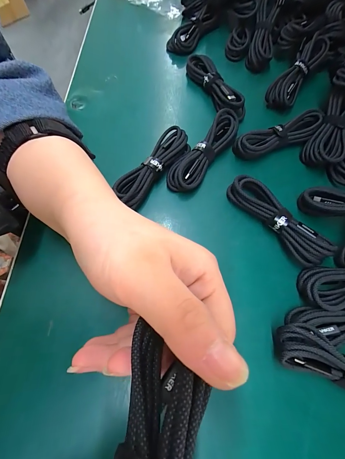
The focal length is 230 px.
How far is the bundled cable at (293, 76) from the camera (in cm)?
29.0
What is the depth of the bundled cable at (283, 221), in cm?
22.3
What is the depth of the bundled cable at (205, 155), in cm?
25.4
